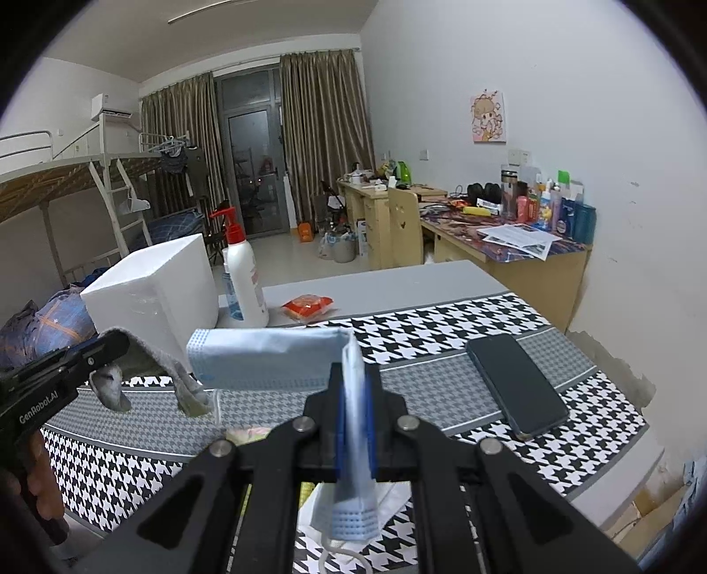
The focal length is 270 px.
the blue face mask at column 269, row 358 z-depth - 12 centimetres
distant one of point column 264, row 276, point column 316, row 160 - point column 316, row 160
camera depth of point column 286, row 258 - 293 centimetres
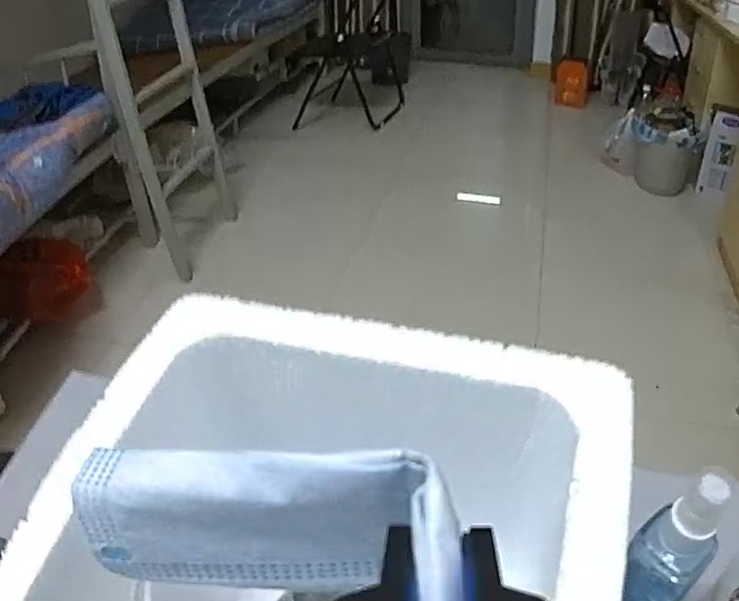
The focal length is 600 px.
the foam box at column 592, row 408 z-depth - 18 centimetres
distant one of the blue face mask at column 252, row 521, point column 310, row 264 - point column 310, row 264
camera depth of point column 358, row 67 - 315 centimetres
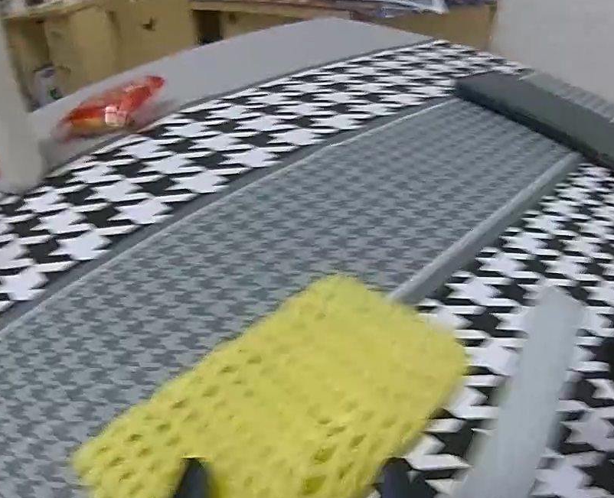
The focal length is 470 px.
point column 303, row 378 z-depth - 14 centimetres
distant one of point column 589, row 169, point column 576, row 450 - point column 589, row 169
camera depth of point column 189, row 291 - 19 centimetres
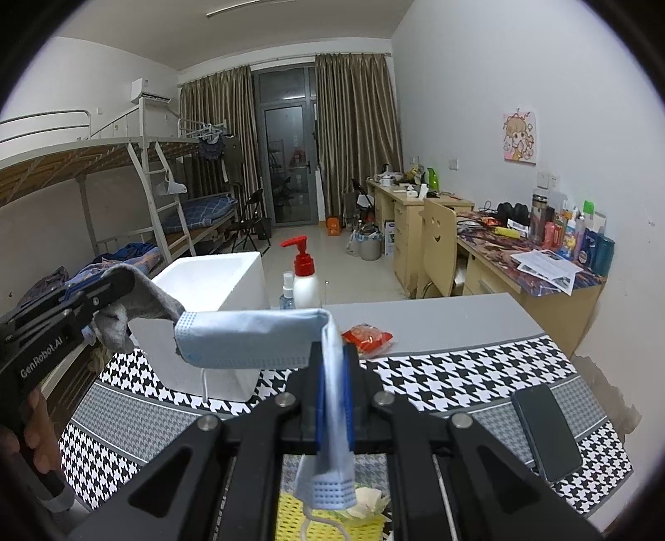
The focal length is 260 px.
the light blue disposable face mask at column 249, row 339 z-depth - 12 centimetres
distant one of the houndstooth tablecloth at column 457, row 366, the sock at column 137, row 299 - the houndstooth tablecloth
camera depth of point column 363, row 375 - 9 centimetres
